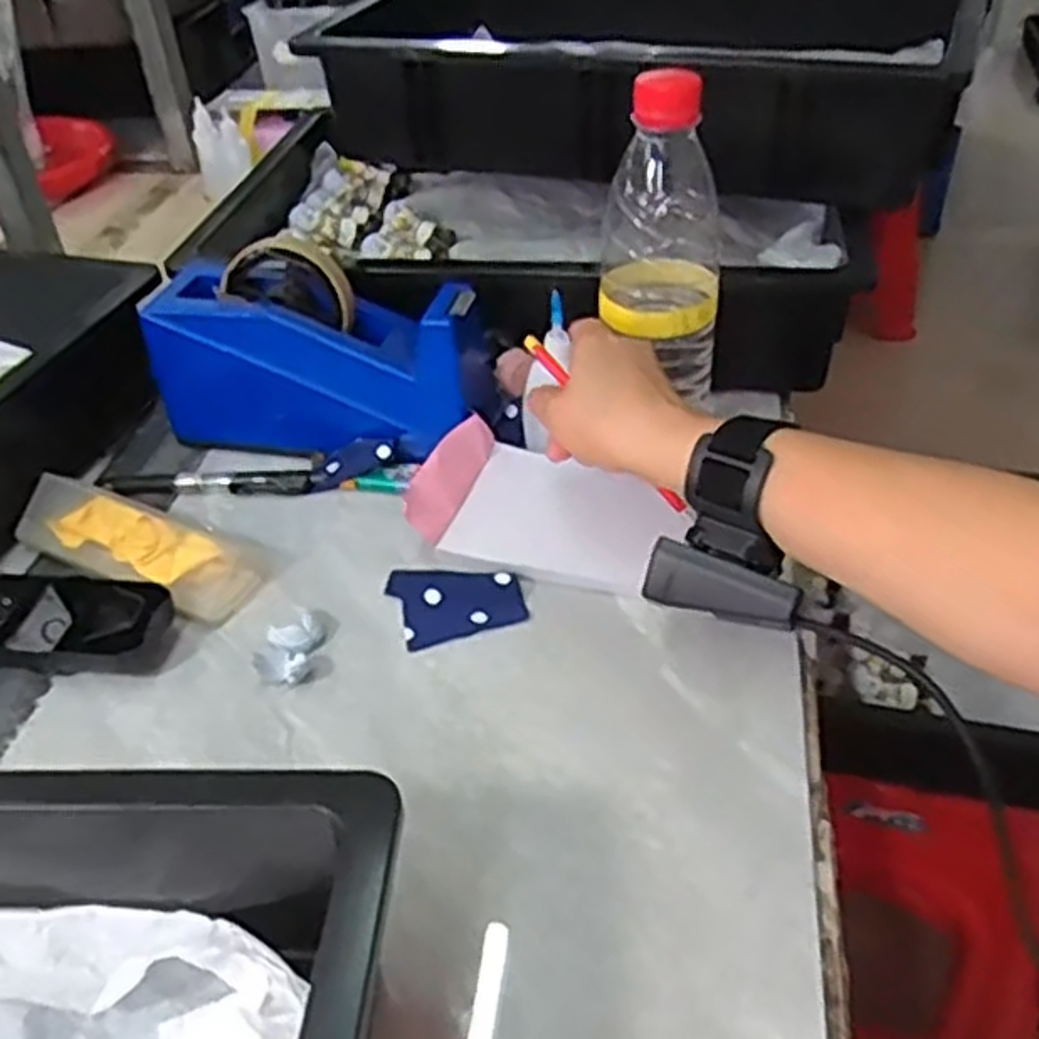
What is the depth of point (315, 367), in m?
0.571
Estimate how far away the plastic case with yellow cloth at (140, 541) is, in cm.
54.9
